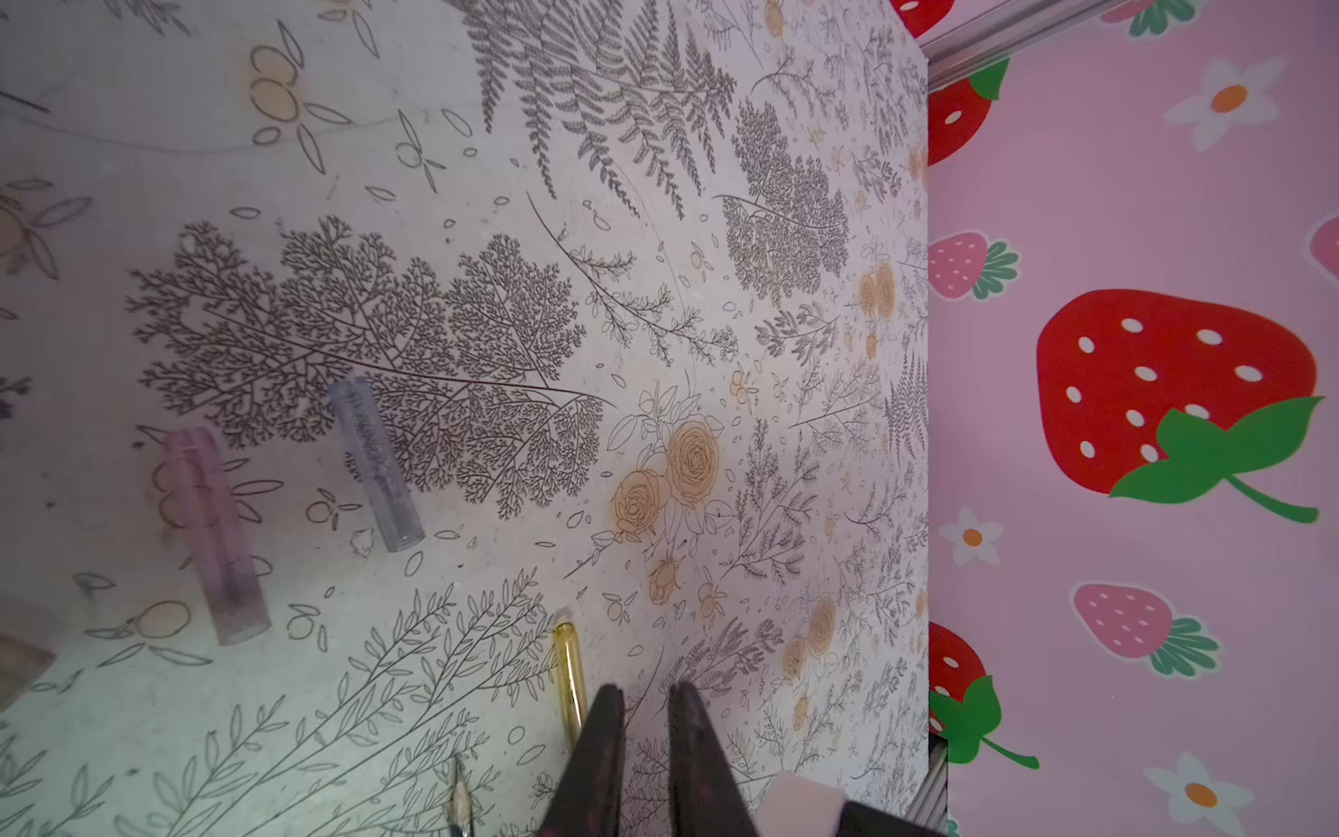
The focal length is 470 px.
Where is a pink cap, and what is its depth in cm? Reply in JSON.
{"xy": [210, 536], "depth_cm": 10.8}
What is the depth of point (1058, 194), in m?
0.435
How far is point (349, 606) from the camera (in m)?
0.127
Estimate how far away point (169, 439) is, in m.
0.103
